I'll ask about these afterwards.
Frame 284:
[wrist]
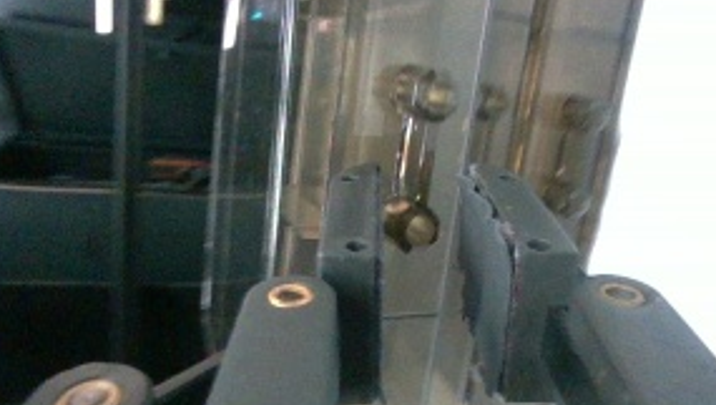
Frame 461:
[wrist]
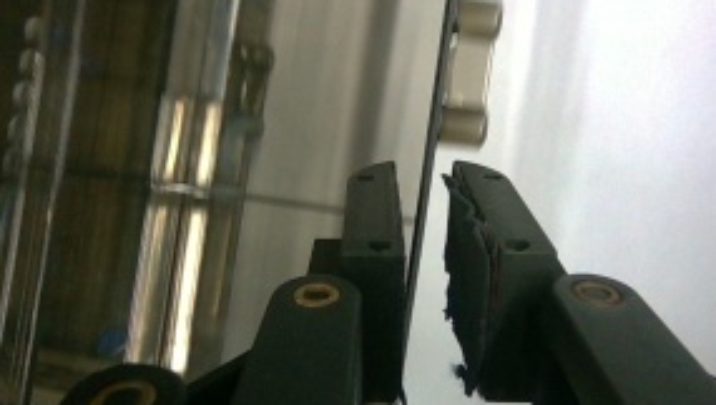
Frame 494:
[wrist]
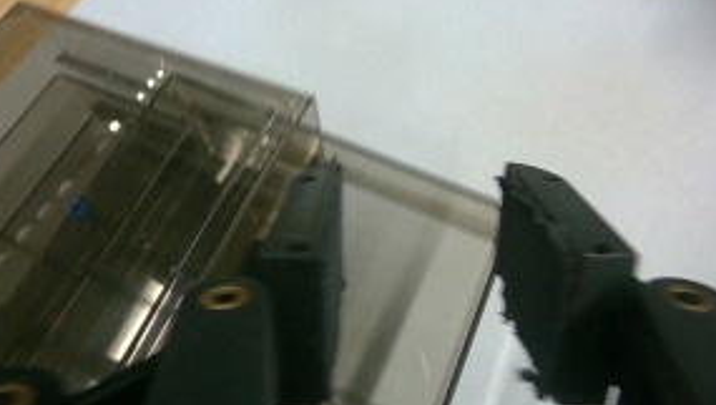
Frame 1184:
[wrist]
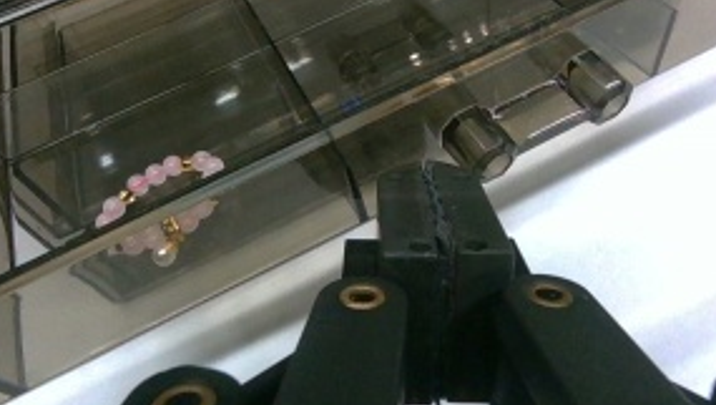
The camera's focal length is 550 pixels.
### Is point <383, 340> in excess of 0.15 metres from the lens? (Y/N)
N

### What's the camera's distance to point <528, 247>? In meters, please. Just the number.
0.175

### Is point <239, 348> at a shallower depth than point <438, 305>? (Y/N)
N

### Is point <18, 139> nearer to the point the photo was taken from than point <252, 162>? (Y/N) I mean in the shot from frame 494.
N

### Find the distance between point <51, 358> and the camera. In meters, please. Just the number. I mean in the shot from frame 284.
1.366

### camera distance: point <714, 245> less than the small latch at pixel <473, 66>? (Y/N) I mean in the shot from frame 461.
N

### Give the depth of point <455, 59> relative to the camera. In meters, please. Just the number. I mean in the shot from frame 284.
0.128

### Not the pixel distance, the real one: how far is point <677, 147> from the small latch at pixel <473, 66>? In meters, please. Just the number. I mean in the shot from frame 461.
0.129

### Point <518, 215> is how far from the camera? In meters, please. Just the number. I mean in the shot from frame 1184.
0.183

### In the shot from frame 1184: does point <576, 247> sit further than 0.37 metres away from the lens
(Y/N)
N

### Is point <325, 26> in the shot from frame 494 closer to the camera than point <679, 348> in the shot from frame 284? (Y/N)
N

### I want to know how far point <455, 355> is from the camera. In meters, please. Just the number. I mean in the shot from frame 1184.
0.082

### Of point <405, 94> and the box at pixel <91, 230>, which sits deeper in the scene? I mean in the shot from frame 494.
point <405, 94>

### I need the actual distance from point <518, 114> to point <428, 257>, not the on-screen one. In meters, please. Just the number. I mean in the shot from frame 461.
0.064

